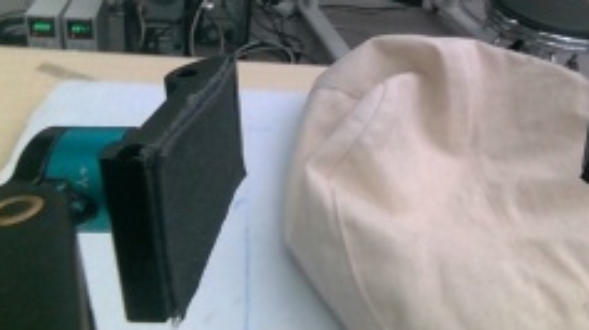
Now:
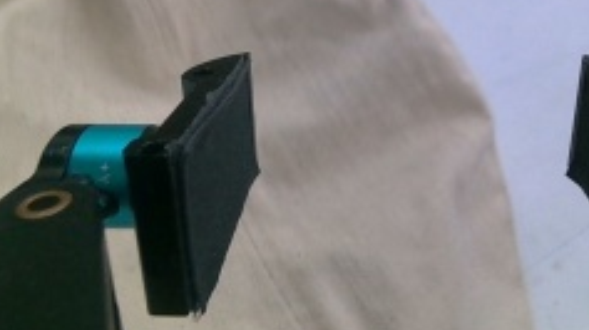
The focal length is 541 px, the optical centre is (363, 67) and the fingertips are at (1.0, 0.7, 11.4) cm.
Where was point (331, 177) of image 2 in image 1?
[563, 214]
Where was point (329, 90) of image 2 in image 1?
[567, 163]
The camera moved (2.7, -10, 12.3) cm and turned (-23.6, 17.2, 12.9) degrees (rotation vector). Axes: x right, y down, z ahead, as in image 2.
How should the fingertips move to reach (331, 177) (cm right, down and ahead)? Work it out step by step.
Match in image 1: (563, 214)
Lens distortion: small
Without the rotation = (563, 214) rotated by (23.6, -17.2, -12.9) degrees = (391, -42)
Parallax in y = -42 - 177 = -219 px
Pixels from centre = -42 - 67 = -109 px
Depth = (focal length × move down - pixels from centre × move ahead) / parallax = (541 × (-10) - (-109) × 12.3) / (-219) = (-5410 - (-1340.7)) / (-219) = -4069.3 / (-219) = 18.6 cm
Right of the camera = (x - centre x) × depth / focal length = (331 - 363) × 18.6 / 541 = -1.1 cm
Down from the camera = (y - centre y) × depth / focal length = (177 - 67) × 18.6 / 541 = 3.8 cm
From the fingertips = (right, down, depth) - fingertips = (-1.1, 3.8, 18.6) - (1.0, 0.7, 11.4) = (-2.1, 3.1, 7.2) cm
If I closed now, would that point be between the fingertips? no
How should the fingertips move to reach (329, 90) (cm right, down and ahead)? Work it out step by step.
Match in image 1: (567, 163)
Lens distortion: small
Without the rotation = (567, 163) rotated by (23.6, -17.2, -12.9) degrees = (388, -91)
Parallax in y = -91 - 90 = -181 px
Pixels from centre = -91 - 67 = -158 px
Depth = (focal length × move down - pixels from centre × move ahead) / parallax = (541 × (-10) - (-158) × 12.3) / (-181) = (-5410 - (-1943.4)) / (-181) = -3466.6 / (-181) = 19.2 cm
Right of the camera = (x - centre x) × depth / focal length = (329 - 363) × 19.2 / 541 = -1.2 cm
Down from the camera = (y - centre y) × depth / focal length = (90 - 67) × 19.2 / 541 = 0.8 cm
From the fingertips = (right, down, depth) - fingertips = (-1.2, 0.8, 19.2) - (1.0, 0.7, 11.4) = (-2.2, 0.1, 7.8) cm
If I closed now, would that point be between the fingertips? no
